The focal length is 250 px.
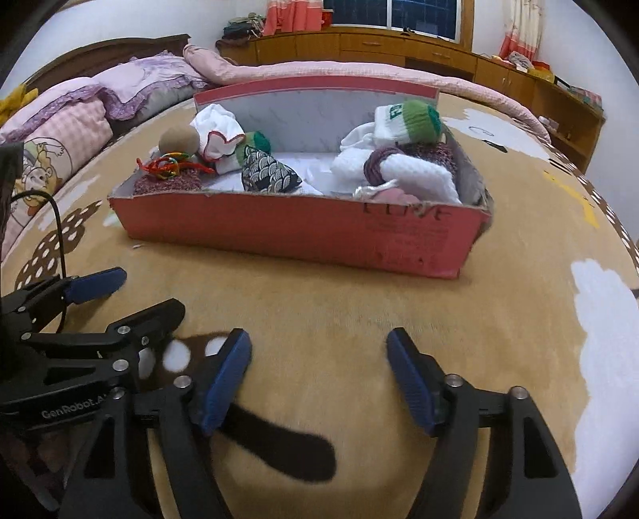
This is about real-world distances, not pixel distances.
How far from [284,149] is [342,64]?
35.05 inches

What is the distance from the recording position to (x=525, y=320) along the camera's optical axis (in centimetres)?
11.0

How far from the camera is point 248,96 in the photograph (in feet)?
0.69

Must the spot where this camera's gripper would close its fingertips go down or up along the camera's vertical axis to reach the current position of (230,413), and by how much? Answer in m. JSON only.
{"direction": "down", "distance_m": 0.030}

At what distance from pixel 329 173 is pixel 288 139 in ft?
0.31

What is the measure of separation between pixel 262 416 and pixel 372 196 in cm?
12.3

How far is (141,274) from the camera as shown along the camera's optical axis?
0.15 m

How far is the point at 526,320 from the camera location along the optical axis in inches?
4.32

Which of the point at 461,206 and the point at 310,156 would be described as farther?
the point at 310,156

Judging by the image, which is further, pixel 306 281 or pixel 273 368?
pixel 306 281

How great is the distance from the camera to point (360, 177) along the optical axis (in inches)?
6.32

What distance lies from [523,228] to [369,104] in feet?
0.61

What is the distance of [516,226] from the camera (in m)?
0.17

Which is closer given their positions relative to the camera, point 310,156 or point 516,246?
point 516,246

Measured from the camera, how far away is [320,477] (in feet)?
0.24

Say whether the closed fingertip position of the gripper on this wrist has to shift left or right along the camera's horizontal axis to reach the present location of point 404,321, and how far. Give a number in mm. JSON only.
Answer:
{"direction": "right", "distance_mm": 43}

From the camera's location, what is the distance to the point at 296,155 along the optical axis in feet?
0.82

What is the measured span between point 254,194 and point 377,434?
12.6cm

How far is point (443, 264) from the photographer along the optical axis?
0.13m

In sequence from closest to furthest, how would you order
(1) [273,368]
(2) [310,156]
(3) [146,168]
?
(1) [273,368] < (3) [146,168] < (2) [310,156]

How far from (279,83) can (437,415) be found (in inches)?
11.17

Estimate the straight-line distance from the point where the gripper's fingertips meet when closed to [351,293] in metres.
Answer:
0.03

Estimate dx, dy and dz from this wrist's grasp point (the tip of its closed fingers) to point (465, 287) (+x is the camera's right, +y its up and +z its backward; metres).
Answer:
(0.087, 0.025, 0.000)

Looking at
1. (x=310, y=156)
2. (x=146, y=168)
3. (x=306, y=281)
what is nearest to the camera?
(x=306, y=281)

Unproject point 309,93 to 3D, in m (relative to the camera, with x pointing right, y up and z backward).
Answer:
(-0.010, 0.175, -0.201)

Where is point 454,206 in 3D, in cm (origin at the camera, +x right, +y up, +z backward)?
(6.3, 2.9, -10.0)

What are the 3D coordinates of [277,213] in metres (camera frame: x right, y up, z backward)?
(-0.022, 0.028, -0.123)
